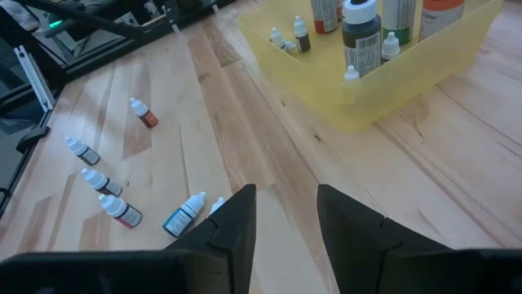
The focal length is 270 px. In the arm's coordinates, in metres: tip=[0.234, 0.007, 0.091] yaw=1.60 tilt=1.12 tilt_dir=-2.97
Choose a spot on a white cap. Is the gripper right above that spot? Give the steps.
White cap: at (360, 13)
Where the gripper would land: (322, 276)
Error right in the image ≈ 0.073 m
Error up in the image ≈ 0.191 m
Image right, in the arm's axes = (cos(yaw), sin(yaw)) = (cos(1.60), sin(1.60)) = (-0.029, 1.000)
Image up, in the arm's axes = (-sin(yaw), cos(yaw)) = (-1.000, -0.029)
Move = error right × image right + error up × image up = 0.073 × (-0.029, 1.000) + 0.191 × (-1.000, -0.029) = (-0.193, 0.067) m
Goal = tip + move = (0.234, 0.007) + (-0.193, 0.067) = (0.041, 0.074) m
Length of the move = √((-0.193)² + 0.067²) = 0.204 m
Lined up (within 0.02 m)? 0.204 ≥ 0.02, so no
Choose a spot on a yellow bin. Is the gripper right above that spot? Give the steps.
Yellow bin: at (352, 104)
Where the gripper would land: (322, 276)
Error right in the image ≈ 0.050 m
Error up in the image ≈ 0.124 m
Image right, in the arm's axes = (cos(yaw), sin(yaw)) = (cos(1.60), sin(1.60)) = (-0.029, 1.000)
Image up, in the arm's axes = (-sin(yaw), cos(yaw)) = (-1.000, -0.029)
Move = error right × image right + error up × image up = 0.050 × (-0.029, 1.000) + 0.124 × (-1.000, -0.029) = (-0.125, 0.046) m
Goal = tip + move = (0.234, 0.007) + (-0.125, 0.046) = (0.109, 0.053) m
Length of the move = √((-0.125)² + 0.046²) = 0.133 m
Lined up (within 0.02 m)? 0.133 ≥ 0.02, so no
